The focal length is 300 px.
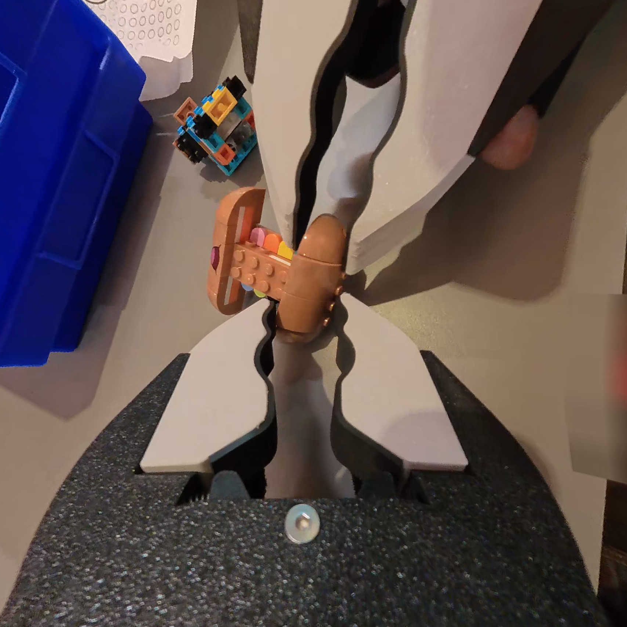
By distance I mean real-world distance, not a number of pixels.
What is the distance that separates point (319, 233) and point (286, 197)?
18mm

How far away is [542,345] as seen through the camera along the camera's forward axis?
0.122m

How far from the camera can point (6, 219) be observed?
0.145 meters

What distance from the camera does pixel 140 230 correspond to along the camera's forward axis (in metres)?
0.210

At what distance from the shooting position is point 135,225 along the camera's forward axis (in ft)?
0.698

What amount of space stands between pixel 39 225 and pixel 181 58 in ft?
0.451

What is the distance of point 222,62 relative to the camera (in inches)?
8.75

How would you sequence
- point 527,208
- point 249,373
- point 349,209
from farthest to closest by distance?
point 349,209 > point 527,208 > point 249,373

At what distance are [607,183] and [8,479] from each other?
1.246ft

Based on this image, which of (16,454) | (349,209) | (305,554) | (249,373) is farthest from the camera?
(16,454)

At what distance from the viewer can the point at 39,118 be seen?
152 mm

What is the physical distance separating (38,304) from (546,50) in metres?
0.234

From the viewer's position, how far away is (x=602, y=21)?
145 millimetres

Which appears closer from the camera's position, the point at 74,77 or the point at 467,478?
the point at 467,478

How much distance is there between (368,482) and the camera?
0.058 meters

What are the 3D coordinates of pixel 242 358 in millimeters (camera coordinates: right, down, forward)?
(-22, 14, 90)

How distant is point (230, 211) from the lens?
123mm

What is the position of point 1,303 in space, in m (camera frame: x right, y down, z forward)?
(-0.166, -0.005, 0.152)

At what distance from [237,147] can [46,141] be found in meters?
0.102

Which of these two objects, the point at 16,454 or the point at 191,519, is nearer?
the point at 191,519

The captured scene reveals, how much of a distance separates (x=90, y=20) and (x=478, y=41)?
8.57 inches

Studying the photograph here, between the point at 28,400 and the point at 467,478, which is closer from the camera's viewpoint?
the point at 467,478

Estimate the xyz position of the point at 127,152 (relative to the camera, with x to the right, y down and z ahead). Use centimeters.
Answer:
(-13.3, -11.4, 21.1)
